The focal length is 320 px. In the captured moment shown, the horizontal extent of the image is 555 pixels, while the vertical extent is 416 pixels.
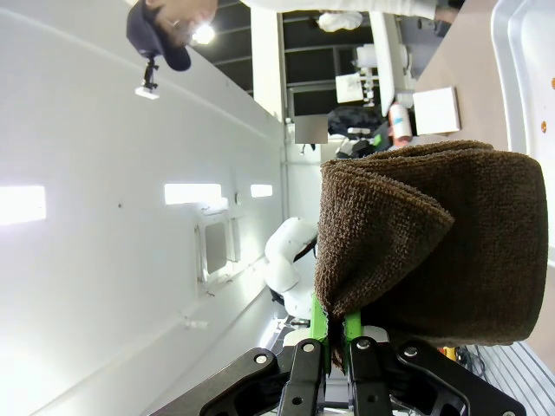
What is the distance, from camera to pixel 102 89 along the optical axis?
181.3 cm

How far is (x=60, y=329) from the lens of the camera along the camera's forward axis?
1409mm

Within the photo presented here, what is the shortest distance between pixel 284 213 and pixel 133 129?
4155mm

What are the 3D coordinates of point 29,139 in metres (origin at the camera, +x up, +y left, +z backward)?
(0.408, 1.282, -1.283)

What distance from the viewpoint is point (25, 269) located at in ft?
4.085

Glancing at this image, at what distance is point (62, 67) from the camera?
57.01 inches

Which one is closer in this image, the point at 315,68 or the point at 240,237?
the point at 240,237

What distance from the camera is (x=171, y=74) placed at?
8.524 ft

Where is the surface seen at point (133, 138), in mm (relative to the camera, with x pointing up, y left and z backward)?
(590, 1031, -2158)

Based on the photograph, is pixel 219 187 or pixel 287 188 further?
pixel 287 188

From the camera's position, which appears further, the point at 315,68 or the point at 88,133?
the point at 315,68

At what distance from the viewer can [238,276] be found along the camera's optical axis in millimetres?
3875

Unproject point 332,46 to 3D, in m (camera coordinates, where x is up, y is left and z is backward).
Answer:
(3.390, -1.190, -5.579)

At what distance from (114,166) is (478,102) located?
2094 mm

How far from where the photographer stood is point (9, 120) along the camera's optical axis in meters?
1.145

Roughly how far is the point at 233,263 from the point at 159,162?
5.534 feet

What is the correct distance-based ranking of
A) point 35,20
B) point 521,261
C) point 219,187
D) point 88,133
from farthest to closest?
1. point 219,187
2. point 88,133
3. point 35,20
4. point 521,261

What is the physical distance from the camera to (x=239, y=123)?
162.53 inches

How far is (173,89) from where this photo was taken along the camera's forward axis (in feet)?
8.668

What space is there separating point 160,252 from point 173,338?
2.431 feet

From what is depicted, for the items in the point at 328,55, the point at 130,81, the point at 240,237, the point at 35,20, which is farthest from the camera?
the point at 328,55

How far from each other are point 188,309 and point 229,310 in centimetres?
86.9

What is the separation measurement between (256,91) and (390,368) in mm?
6264
